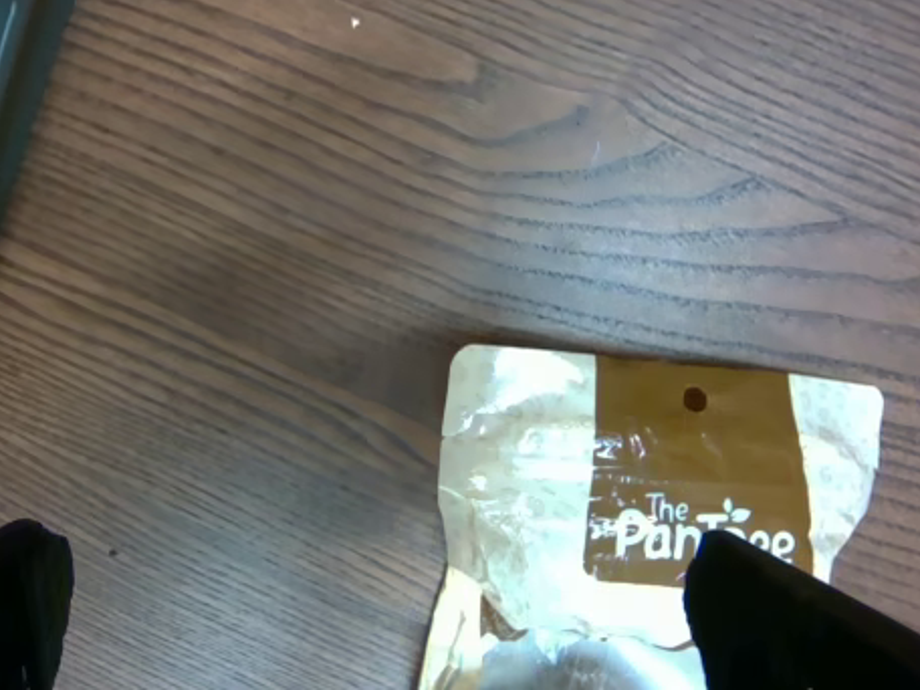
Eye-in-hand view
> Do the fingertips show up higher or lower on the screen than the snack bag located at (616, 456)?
lower
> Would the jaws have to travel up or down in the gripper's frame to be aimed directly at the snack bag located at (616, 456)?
down
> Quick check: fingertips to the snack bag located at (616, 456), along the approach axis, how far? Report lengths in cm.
8.5
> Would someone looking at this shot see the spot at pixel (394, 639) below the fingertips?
yes
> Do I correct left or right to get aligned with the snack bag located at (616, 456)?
right
